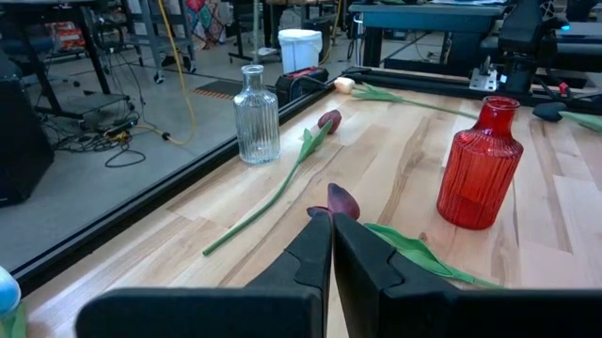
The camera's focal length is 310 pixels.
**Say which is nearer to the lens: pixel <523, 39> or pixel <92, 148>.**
pixel <523, 39>

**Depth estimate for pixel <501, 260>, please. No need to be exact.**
28 cm

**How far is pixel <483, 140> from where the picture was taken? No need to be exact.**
28 cm

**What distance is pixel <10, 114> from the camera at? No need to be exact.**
188 cm

